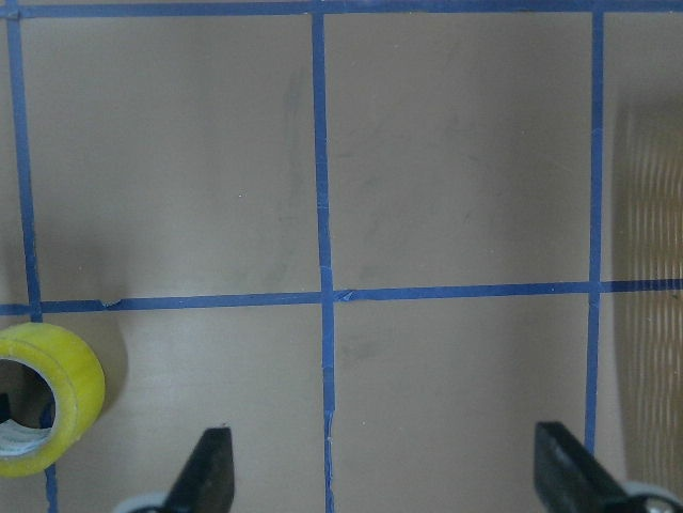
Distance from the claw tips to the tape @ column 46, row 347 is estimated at 327 mm.
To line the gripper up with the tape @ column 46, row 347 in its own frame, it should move 241 mm left and 37 mm down.
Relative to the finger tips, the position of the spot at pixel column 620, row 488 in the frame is lower.
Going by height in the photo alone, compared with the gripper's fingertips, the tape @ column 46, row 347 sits higher.
